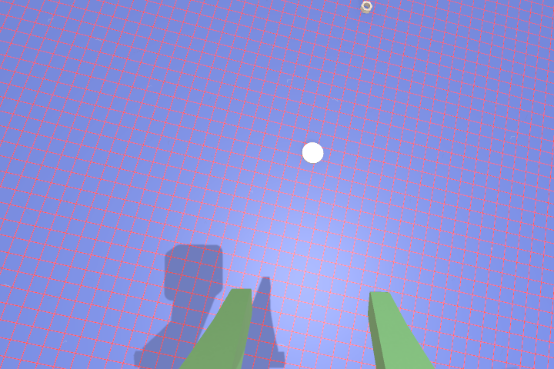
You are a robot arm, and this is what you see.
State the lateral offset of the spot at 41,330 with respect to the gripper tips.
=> left 20.3 centimetres
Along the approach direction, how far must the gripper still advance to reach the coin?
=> ~25.5 centimetres
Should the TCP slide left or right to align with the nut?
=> right
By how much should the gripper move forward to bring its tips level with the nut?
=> ~34.6 centimetres
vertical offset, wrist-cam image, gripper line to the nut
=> up 7.5 centimetres
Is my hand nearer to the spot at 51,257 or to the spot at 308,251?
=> the spot at 308,251
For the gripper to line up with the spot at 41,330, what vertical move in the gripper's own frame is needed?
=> down 15.0 centimetres
